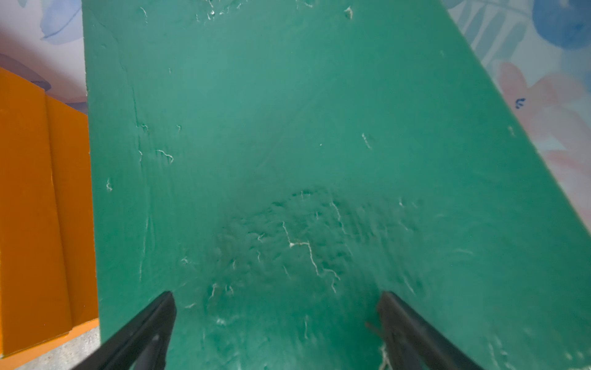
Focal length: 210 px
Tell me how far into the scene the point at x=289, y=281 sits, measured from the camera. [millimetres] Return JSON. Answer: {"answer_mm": 108}
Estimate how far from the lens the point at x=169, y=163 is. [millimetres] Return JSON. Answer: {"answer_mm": 136}
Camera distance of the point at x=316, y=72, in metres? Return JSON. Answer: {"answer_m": 0.129}
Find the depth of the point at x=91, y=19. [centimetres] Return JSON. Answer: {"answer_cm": 17.9}
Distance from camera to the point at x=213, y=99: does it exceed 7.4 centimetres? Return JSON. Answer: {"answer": true}
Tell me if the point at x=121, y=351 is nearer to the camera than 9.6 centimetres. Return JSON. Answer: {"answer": true}
